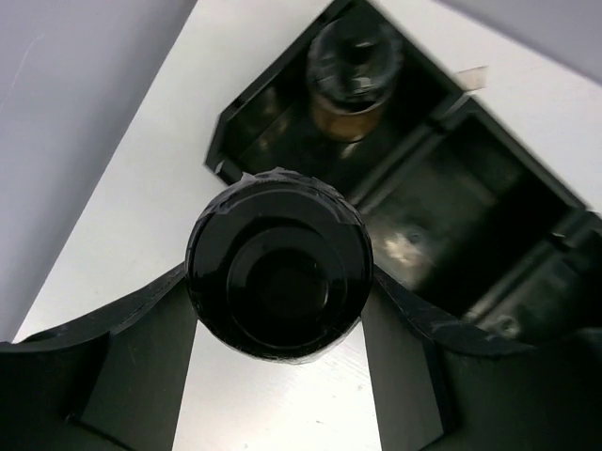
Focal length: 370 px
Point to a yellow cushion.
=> This photo doesn't show any yellow cushion.
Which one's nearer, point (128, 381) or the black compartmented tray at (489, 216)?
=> Point (128, 381)
